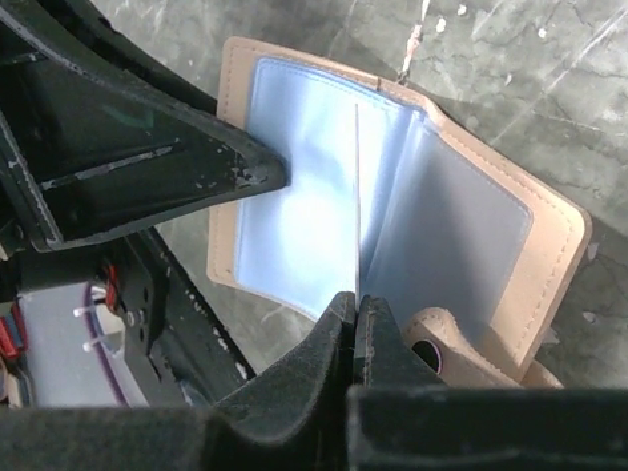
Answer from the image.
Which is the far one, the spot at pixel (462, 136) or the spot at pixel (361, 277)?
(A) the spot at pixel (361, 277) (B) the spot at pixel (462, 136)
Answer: A
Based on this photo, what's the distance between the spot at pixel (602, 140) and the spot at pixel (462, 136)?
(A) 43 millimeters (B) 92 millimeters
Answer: A
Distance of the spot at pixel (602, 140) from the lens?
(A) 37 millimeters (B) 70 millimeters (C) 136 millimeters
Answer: C
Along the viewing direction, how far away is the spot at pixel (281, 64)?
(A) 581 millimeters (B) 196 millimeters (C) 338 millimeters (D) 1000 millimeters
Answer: B
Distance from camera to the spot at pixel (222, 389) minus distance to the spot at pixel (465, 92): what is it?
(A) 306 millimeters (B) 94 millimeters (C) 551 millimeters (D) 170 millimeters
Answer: D
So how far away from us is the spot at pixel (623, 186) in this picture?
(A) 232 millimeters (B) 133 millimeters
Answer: B
